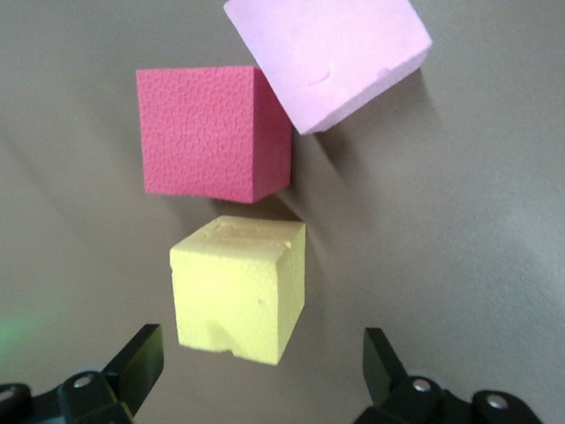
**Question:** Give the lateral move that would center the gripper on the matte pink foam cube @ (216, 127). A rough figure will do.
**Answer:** left: 2 cm

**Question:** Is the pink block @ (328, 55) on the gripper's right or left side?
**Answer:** right

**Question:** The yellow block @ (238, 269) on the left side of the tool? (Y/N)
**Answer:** Y

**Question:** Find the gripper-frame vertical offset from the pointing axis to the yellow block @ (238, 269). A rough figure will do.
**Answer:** up: 4 cm

